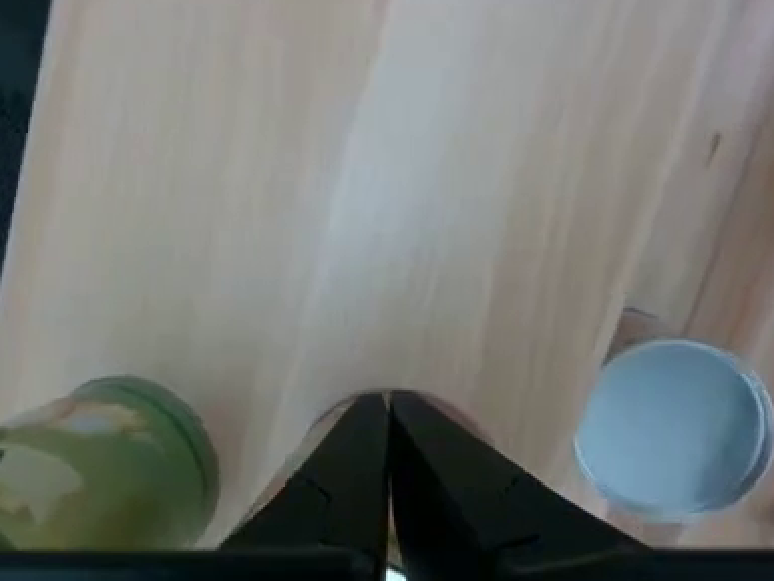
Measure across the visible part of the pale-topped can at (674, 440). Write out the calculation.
True span ≈ 6.5 cm
Edge pixels: (642, 513), (716, 348)
Span in the image = √((716 − 642)² + (513 − 348)²) = 181 px
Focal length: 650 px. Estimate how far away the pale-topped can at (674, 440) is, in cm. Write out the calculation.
Distance = focal length × true span ÷ span in the image = 650 × 6.5 ÷ 181 = 23.3 cm
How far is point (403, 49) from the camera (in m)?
0.186
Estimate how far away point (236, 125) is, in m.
0.200
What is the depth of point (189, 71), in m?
0.200
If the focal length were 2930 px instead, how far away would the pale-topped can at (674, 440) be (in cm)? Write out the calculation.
Distance = focal length × true span ÷ span in the image = 2930 × 6.5 ÷ 181 = 105.2 cm
